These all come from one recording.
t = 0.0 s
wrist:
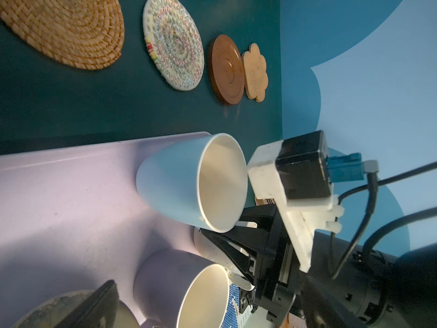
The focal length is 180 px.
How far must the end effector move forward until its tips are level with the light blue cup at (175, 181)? 8.2 centimetres
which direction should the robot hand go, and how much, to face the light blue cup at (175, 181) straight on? 2.8 centimetres to the left; 1.4 centimetres up
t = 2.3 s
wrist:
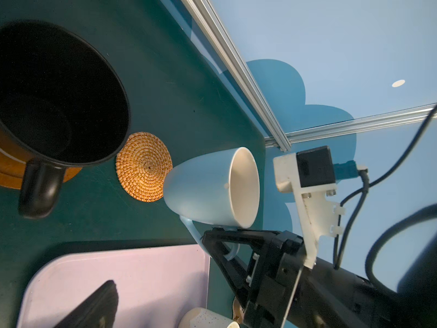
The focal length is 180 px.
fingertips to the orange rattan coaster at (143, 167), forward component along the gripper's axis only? 20.9 centimetres
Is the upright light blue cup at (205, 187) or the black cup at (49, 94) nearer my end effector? the upright light blue cup
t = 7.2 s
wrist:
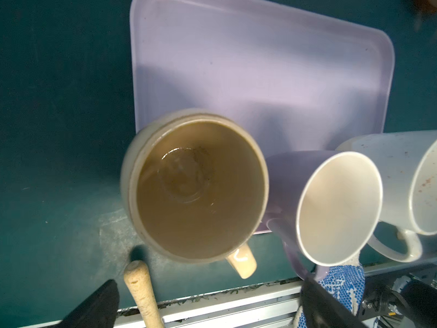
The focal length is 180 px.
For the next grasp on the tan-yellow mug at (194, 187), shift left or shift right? left
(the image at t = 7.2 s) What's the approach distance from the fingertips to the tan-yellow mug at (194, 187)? 10.3 centimetres
